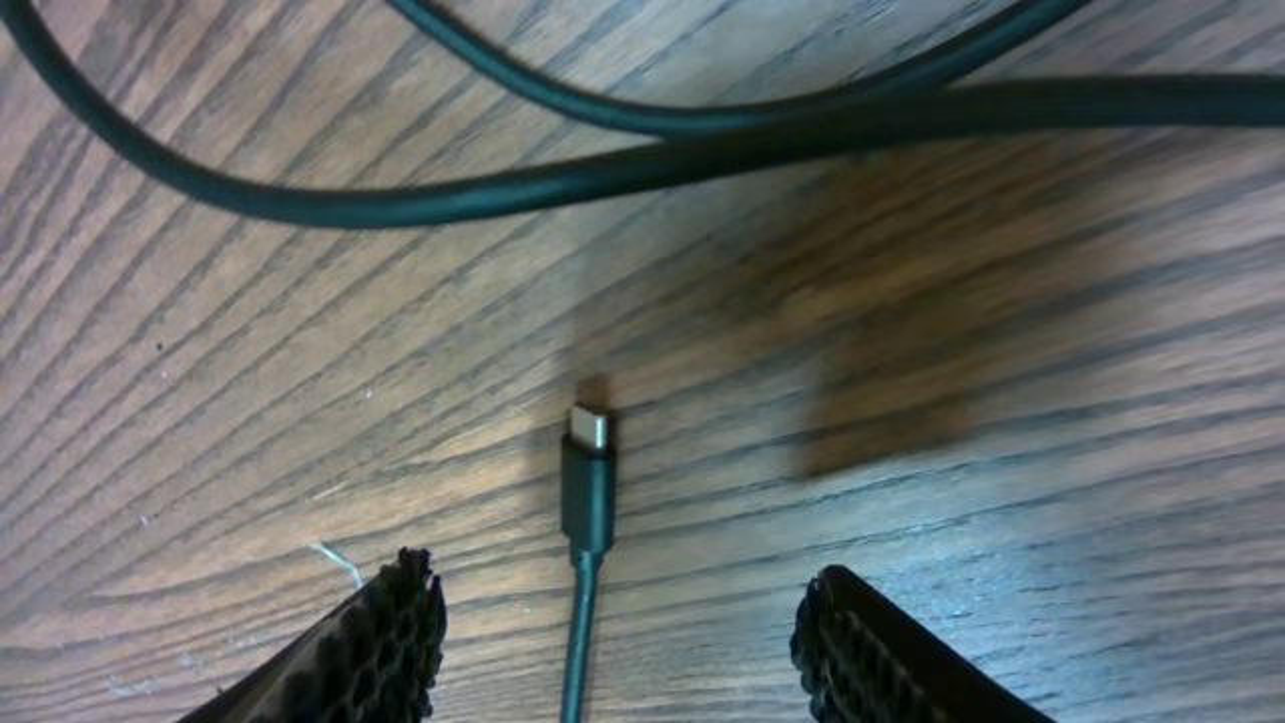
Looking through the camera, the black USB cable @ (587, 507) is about 12.4 centimetres away.
